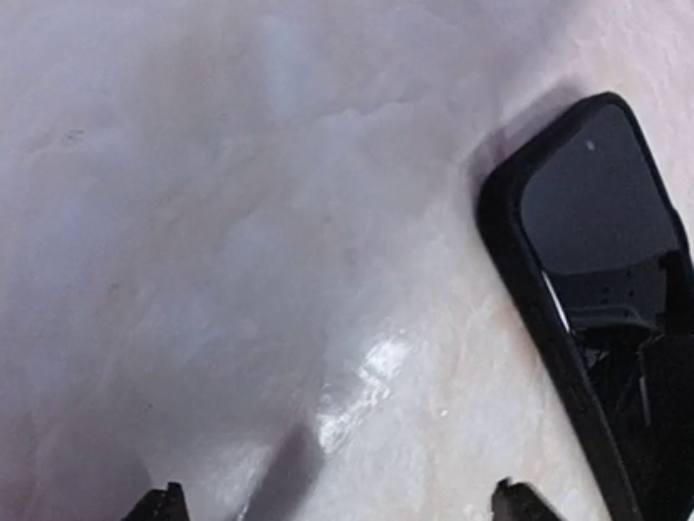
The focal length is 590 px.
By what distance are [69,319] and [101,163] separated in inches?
1.14

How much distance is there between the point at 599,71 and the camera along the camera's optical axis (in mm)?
185

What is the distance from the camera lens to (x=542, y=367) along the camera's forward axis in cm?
15.7

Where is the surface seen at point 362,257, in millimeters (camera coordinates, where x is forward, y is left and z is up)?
(129, -3, 1)

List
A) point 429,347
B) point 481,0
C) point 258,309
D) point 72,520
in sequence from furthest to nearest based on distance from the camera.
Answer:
point 481,0
point 429,347
point 258,309
point 72,520

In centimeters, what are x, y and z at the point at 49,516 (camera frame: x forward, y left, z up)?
(9.1, 5.3, -4.7)

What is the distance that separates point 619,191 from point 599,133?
0.063 ft

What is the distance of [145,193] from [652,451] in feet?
0.56

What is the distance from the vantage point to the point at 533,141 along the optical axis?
15.7 cm

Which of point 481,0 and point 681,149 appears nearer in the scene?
point 481,0

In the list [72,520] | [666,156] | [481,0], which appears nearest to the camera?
[72,520]

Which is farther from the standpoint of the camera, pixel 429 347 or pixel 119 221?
pixel 429 347

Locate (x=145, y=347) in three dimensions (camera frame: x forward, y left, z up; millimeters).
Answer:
(103, 37, -16)

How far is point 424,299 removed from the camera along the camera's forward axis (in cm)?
13.7

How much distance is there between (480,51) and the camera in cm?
15.4

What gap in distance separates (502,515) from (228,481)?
5.2 cm

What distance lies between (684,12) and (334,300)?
0.24m

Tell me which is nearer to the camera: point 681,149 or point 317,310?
point 317,310

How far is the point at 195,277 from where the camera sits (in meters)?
0.11

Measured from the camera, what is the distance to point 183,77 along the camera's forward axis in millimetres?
110

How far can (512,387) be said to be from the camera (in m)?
0.15

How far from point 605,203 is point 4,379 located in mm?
158

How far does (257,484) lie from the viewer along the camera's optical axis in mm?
112
